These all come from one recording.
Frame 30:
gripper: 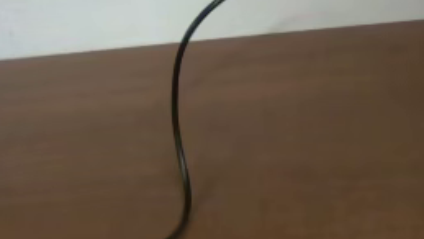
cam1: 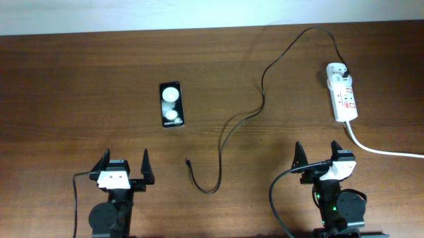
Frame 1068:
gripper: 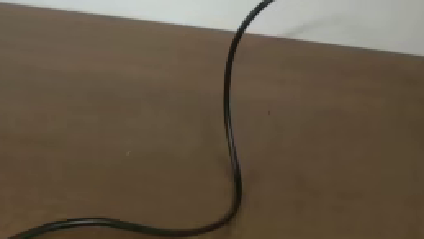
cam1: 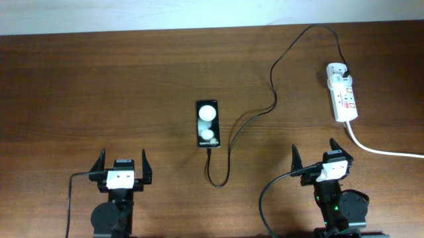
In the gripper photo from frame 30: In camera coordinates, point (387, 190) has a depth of 36 cm.
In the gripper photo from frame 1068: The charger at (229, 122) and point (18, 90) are 20 cm apart.
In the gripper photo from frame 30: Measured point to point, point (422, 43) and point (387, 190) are 25 cm apart.
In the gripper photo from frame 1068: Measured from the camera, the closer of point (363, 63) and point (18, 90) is point (18, 90).
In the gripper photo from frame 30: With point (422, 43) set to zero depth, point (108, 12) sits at 10 cm.
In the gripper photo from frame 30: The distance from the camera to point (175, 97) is 51 cm.
